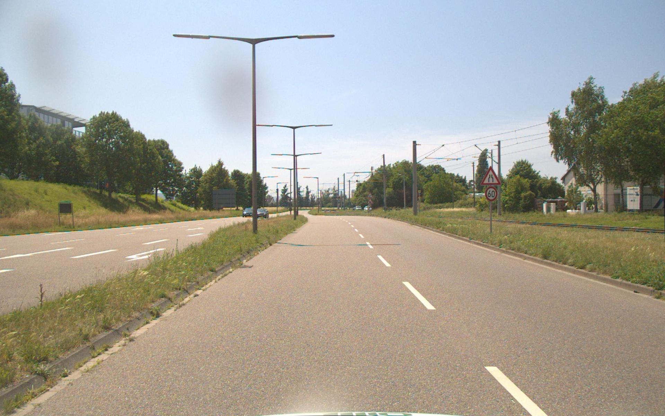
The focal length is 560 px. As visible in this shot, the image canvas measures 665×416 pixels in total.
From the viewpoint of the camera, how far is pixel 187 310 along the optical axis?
26.8 feet

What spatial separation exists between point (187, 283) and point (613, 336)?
680cm

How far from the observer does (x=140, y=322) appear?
7.20 m

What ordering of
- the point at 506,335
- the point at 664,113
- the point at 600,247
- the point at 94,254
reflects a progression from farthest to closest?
the point at 664,113
the point at 94,254
the point at 600,247
the point at 506,335

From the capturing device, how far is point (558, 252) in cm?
1403

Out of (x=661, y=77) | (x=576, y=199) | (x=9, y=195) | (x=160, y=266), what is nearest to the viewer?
(x=160, y=266)

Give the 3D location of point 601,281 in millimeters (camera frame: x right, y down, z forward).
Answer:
(5223, 1449, 11072)

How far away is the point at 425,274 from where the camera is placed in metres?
12.3

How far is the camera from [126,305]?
24.4 ft

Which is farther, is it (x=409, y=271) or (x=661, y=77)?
(x=661, y=77)

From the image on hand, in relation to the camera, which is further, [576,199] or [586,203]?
[576,199]

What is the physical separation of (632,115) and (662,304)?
4299 centimetres

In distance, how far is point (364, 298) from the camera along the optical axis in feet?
30.3

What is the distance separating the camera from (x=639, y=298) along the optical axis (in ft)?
29.9

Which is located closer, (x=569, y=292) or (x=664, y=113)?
(x=569, y=292)

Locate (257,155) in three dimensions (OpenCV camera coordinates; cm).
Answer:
(-368, -214, 2570)

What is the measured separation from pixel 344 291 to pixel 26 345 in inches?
218

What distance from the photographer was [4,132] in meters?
43.9

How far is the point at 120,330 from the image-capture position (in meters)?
6.53

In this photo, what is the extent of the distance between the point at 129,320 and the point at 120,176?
6559 cm

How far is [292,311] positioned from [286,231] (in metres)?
22.9

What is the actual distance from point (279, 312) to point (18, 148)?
4251 centimetres

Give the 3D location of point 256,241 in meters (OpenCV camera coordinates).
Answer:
(-3.00, 1.29, 20.71)
